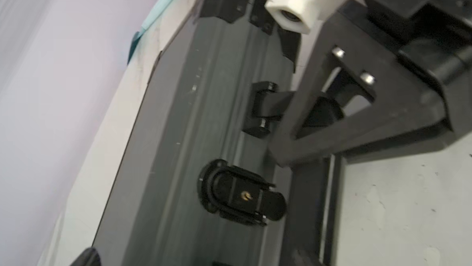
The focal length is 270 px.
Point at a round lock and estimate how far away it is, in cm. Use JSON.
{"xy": [238, 194], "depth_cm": 17.1}
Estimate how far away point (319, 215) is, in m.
0.136
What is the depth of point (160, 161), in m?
0.164
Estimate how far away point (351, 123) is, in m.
0.128
